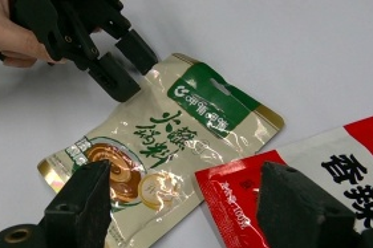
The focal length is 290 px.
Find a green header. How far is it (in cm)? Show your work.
Location: (207, 98)
Edges: (196, 118), (226, 82)
Size in the image = sqrt((226 - 196)^2 + (118 - 82)^2) = 47 px
True size: about 4.3 cm
Depth = focal length * true size / size in the image = 290 * 4.3 / 47 = 26.5 cm
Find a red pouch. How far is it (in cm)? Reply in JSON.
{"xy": [355, 179], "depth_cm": 20.0}
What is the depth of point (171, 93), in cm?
26.7
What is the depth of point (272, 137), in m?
0.24
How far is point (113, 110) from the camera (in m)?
0.28
